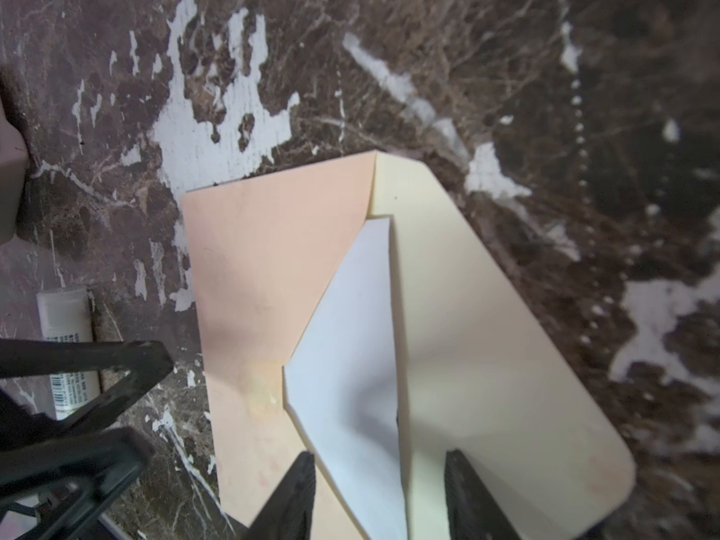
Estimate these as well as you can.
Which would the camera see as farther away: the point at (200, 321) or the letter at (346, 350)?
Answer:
The point at (200, 321)
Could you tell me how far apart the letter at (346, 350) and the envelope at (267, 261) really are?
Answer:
4.9 cm
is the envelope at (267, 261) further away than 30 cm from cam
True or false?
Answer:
False
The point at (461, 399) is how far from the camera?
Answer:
9.1 cm
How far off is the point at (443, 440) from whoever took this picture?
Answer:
9.6 cm
